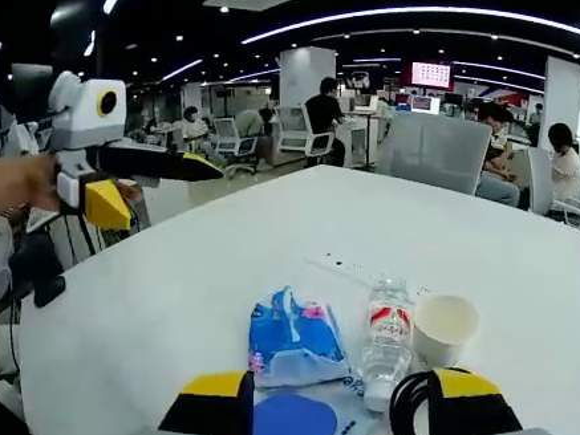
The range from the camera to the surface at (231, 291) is 0.528 m.
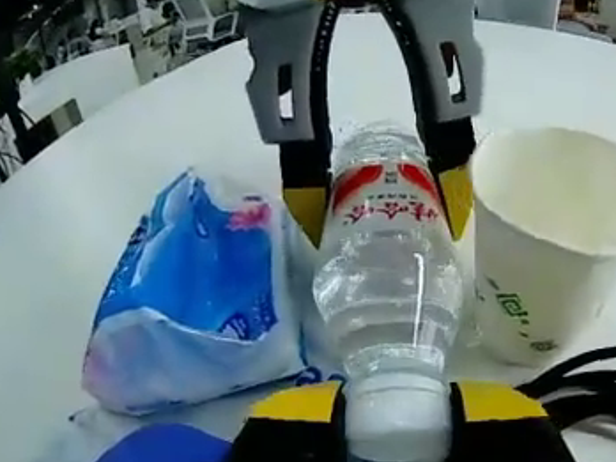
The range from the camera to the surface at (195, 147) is 0.359 m.
